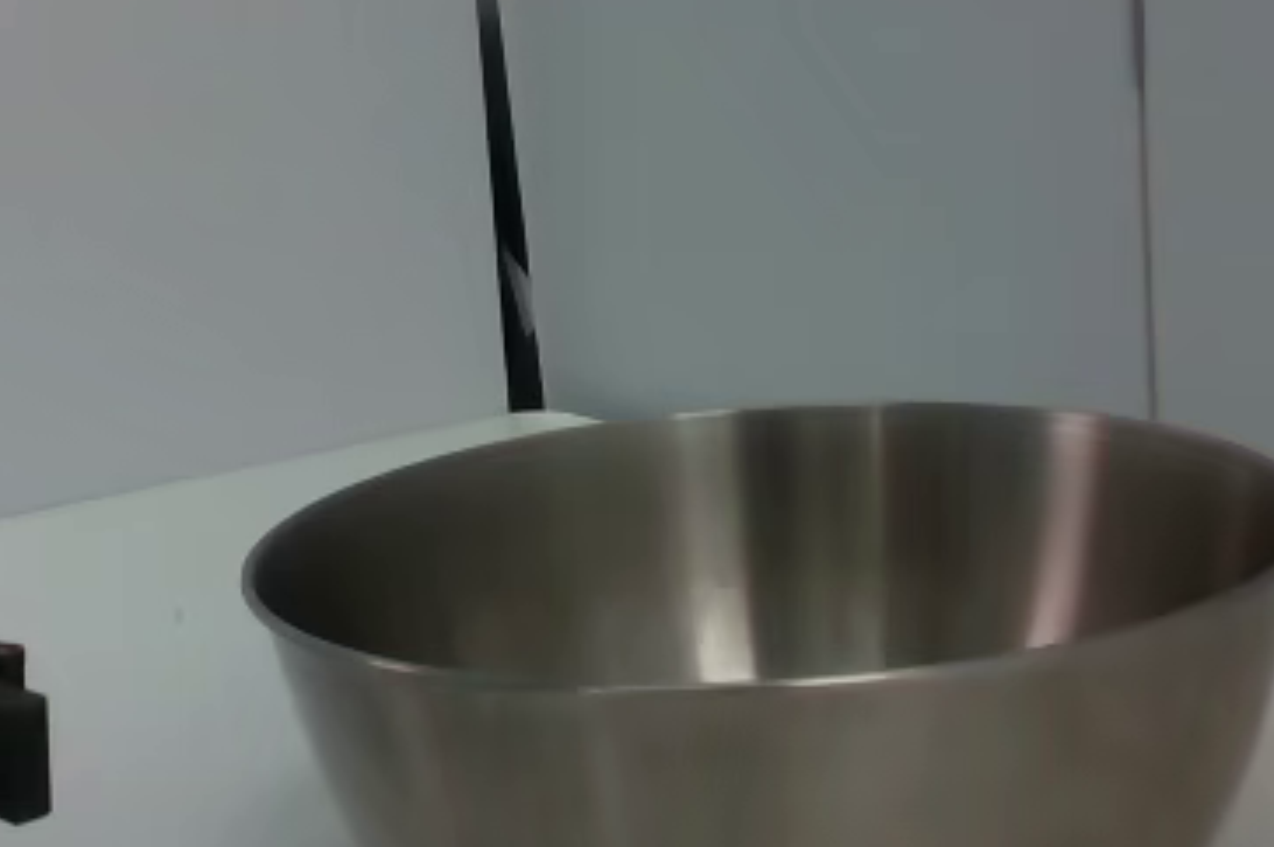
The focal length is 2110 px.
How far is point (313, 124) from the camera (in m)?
1.013
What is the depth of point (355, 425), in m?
1.048
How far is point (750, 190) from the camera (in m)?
0.900
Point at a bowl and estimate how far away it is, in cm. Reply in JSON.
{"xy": [789, 701], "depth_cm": 34.9}
